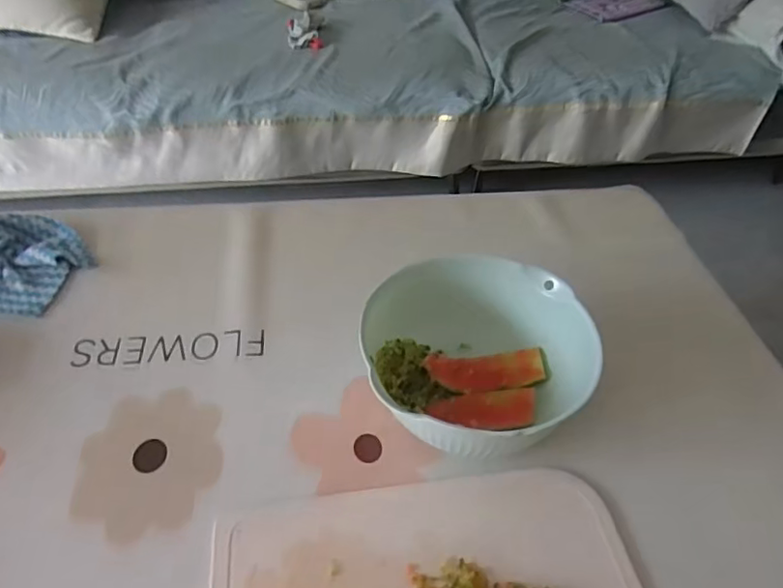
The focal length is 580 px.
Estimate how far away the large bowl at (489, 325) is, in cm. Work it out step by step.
Endpoints: (361, 355), (604, 357)
Physical span ≈ 24.8 cm
Span in the image = √((604 − 361)² + (357 − 355)²) = 243 px
Depth = focal length × physical span ÷ span in the image = 580 × 24.8 ÷ 243 = 59.2 cm
